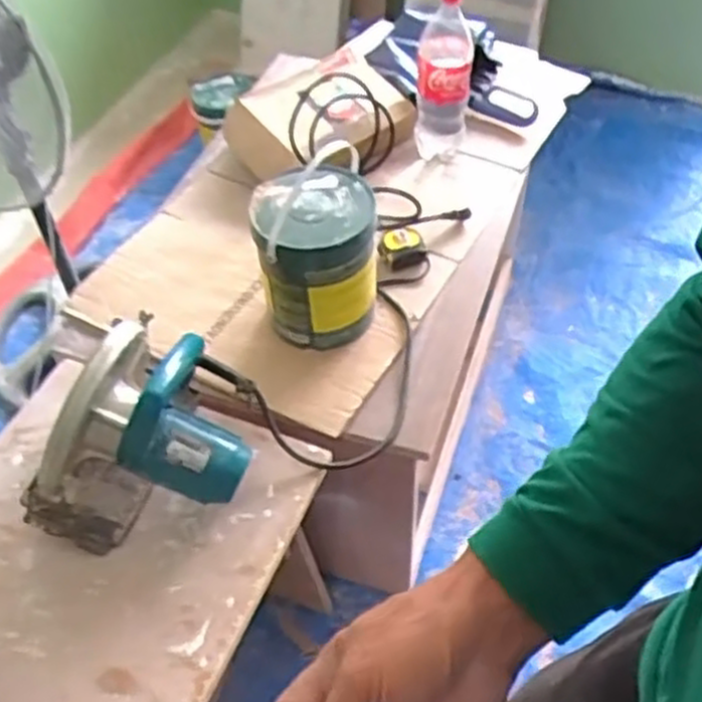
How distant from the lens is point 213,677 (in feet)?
2.841

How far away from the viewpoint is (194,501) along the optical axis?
38.72 inches

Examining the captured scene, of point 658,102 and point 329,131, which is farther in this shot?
point 658,102

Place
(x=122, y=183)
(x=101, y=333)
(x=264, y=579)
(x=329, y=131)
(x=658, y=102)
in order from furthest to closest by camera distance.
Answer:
(x=658, y=102)
(x=122, y=183)
(x=329, y=131)
(x=101, y=333)
(x=264, y=579)

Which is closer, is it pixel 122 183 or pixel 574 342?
pixel 574 342

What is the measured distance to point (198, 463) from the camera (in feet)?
3.047

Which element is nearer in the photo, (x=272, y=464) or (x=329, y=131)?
(x=272, y=464)

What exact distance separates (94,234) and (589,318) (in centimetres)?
126.5

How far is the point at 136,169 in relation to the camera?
2.123 meters

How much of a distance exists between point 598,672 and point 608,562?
19.8cm

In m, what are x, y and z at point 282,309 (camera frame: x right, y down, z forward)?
(-0.096, -0.058, 1.105)

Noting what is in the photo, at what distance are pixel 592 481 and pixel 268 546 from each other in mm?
605

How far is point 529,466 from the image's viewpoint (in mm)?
1605

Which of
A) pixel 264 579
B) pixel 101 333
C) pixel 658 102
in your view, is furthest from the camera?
pixel 658 102

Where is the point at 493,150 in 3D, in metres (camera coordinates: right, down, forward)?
(0.267, -0.376, 1.475)

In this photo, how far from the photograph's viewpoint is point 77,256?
6.910ft

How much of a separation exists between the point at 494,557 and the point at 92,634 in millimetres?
638

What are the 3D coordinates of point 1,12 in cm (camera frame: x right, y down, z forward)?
(-51.7, -50.1, 117.3)

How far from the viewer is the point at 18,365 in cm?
175.8

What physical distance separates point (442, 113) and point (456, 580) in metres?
1.114

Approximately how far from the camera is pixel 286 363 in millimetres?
1143

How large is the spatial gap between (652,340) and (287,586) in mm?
1154

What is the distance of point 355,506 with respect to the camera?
1253mm
